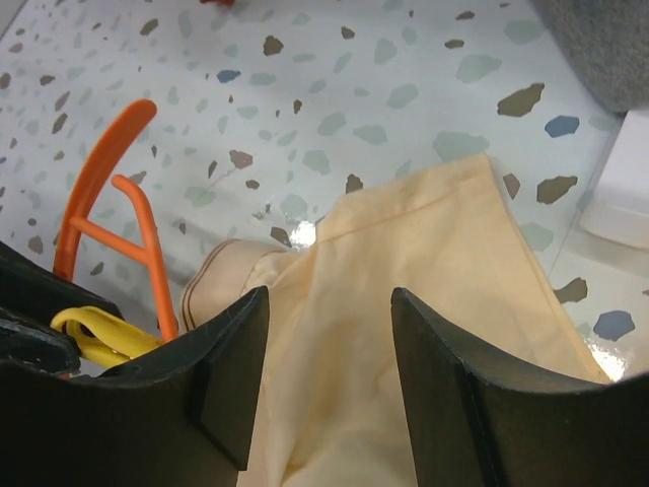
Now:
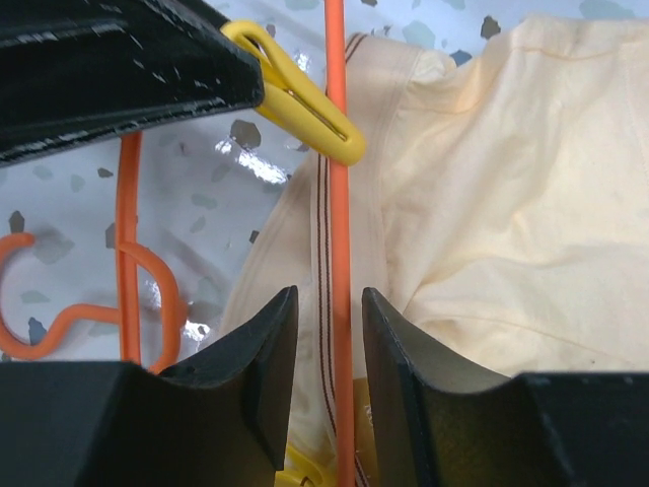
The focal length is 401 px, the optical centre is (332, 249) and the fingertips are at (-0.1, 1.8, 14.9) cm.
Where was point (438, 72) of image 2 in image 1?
[269, 278]
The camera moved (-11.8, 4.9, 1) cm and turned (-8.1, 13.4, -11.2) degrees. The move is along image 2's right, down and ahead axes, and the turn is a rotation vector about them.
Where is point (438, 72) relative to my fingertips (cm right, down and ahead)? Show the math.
Same point in image 1: (269, 278)
Lens distortion: small
Corrected for the turn = (269, 278) rotated by (8.1, -13.4, 11.2) degrees = (168, 198)
Disparity in x = 168 - 438 = -270 px
Pixels from centre = 168 - 332 = -164 px
Depth = (focal length * move right - pixels from centre * move ahead) / disparity = (401 * (-11.8) - (-164) * 1) / (-270) = (-4731.8 - (-164)) / (-270) = -4567.8 / (-270) = 16.9 cm
Right of the camera = (x - centre x) * depth / focal length = (438 - 332) * 16.9 / 401 = 4.5 cm
Down from the camera = (y - centre y) * depth / focal length = (72 - 249) * 16.9 / 401 = -7.5 cm
Offset = (right, down, depth) - fingertips = (4.5, -7.5, 16.9) - (-0.1, 1.8, 14.9) = (4.6, -9.3, 2.0) cm
Would the fingertips close on that exact spot? no
